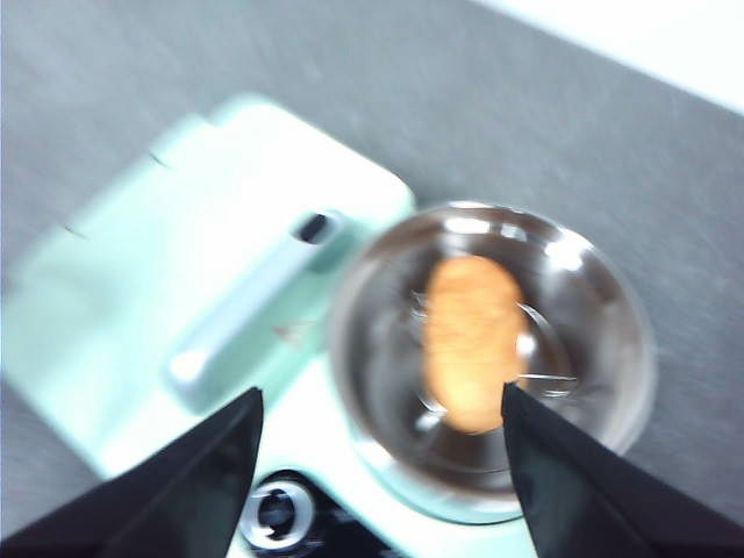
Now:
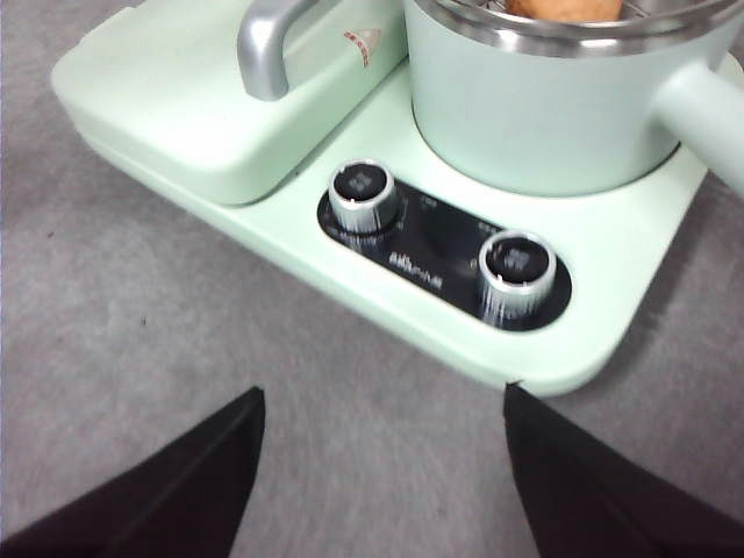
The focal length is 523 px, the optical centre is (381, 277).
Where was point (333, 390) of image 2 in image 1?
out of view
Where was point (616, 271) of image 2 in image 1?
out of view
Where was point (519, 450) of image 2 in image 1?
on the gripper
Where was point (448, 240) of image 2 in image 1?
out of view
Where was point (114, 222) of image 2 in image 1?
[43, 438]
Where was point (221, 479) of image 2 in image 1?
on the gripper
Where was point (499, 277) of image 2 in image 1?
out of view
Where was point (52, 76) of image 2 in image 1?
out of view
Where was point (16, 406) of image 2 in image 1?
out of view
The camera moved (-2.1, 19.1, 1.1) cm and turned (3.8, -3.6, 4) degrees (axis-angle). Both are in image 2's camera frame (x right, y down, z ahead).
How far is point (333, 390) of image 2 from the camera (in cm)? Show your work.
In image 1: out of view, so can't triangulate
Depth by eye ≈ 28.1 cm
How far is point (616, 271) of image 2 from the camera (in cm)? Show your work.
In image 1: out of view, so can't triangulate
Depth by eye ≈ 24.1 cm
